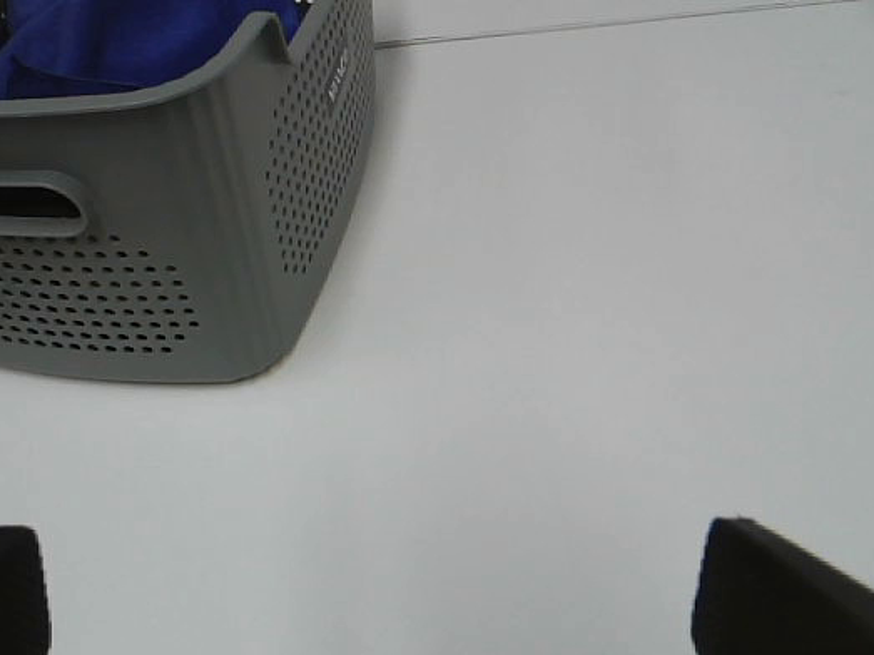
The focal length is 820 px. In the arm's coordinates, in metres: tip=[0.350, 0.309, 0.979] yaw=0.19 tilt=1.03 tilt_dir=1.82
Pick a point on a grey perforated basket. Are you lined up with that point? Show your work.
Grey perforated basket: pixel (176, 251)
Spot straight below the gripper: below the picture
Offset right in the picture ≈ -0.100 m
Offset up in the picture ≈ 0.223 m
Picture right, in the arm's axes = (cos(yaw), sin(yaw)) = (cos(0.19), sin(0.19)) = (0.982, 0.189)
Picture up, in the arm's axes = (-sin(yaw), cos(yaw)) = (-0.189, 0.982)
Move = offset right × picture right + offset up × picture up = -0.100 × (0.982, 0.189) + 0.223 × (-0.189, 0.982) = (-0.140, 0.200) m
Target = tip + move = (0.350, 0.309) + (-0.140, 0.200) = (0.210, 0.509) m
Length of the move = √((-0.140)² + 0.200²) = 0.244 m
Lined up (within 0.02 m)? 0.244 ≥ 0.02, so no
